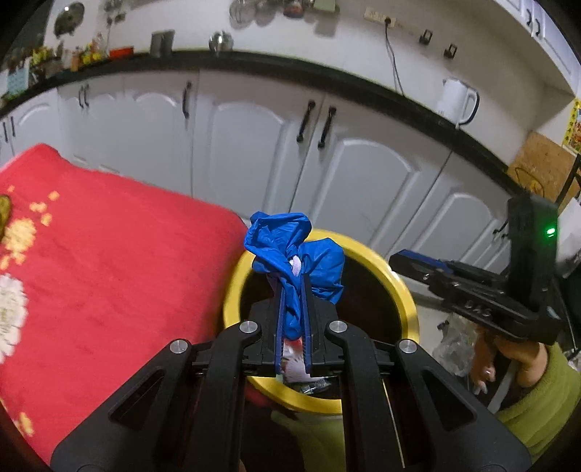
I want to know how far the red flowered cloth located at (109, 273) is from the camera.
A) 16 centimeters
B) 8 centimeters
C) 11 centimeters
A
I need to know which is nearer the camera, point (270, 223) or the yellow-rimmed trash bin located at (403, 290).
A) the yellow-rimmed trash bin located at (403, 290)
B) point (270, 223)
B
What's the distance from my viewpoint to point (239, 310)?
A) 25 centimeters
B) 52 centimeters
A
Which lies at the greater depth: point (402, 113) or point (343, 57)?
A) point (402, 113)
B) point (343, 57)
B
